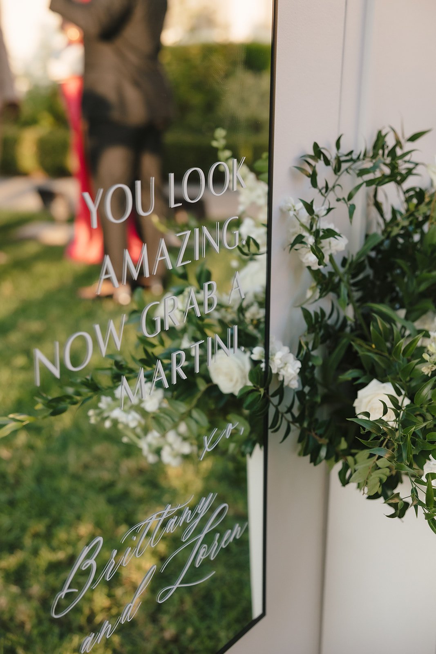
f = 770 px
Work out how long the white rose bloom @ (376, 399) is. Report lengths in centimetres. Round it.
7
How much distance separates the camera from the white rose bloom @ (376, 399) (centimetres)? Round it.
106
